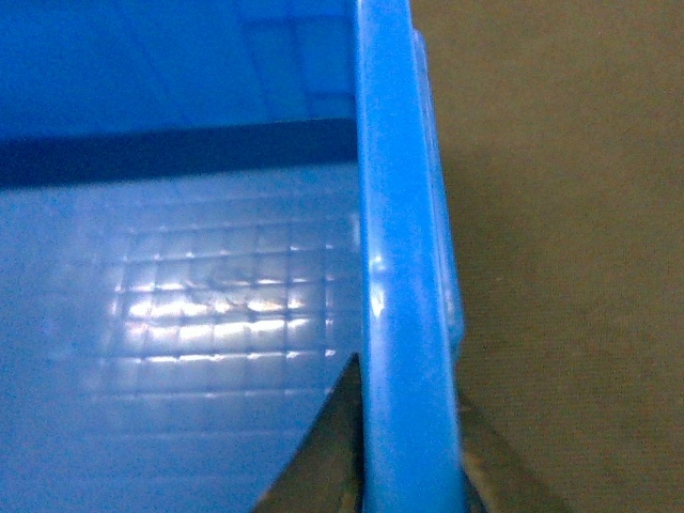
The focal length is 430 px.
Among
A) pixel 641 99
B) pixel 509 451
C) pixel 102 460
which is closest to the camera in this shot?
pixel 509 451

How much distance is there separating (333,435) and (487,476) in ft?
0.078

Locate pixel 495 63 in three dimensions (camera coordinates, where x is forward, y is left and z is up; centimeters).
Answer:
(36.1, -12.3, 17.0)

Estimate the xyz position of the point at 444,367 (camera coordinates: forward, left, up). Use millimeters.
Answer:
(75, -16, -18)

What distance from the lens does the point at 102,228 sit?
0.941ft

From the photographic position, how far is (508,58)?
36.2 cm

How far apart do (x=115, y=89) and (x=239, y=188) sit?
0.104 metres

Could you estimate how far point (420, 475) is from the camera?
0.068 metres

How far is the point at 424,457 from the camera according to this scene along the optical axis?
68 mm

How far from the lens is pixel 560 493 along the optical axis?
212 millimetres

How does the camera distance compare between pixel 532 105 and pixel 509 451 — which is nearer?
pixel 509 451

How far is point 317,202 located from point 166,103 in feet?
0.417

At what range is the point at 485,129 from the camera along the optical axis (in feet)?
1.069

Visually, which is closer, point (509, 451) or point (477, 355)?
point (509, 451)

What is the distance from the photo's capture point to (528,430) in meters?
0.227

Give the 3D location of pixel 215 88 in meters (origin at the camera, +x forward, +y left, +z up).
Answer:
(0.280, 0.088, 0.116)

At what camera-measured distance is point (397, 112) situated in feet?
0.311

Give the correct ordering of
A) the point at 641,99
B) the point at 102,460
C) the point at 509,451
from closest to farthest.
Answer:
1. the point at 509,451
2. the point at 102,460
3. the point at 641,99

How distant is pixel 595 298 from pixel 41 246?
354 millimetres

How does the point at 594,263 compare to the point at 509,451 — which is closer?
the point at 509,451

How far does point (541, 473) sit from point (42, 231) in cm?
34.0

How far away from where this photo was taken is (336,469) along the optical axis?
0.209 feet

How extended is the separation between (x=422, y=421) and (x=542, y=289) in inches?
8.60
